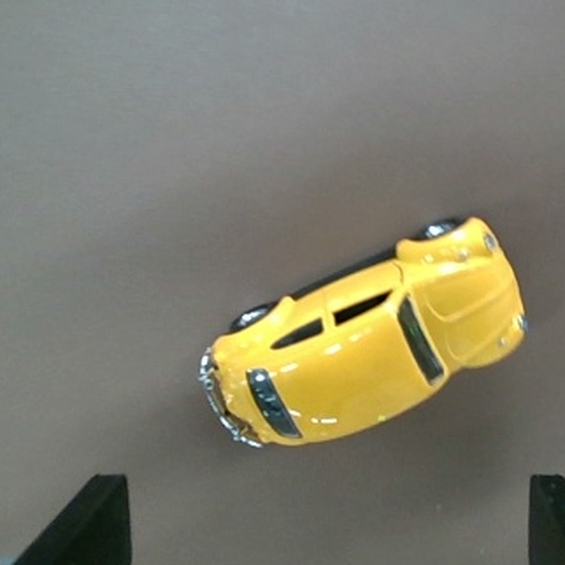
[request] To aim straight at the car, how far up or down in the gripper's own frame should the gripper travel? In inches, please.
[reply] Up: 0.7 inches
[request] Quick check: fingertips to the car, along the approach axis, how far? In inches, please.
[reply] 1.7 inches
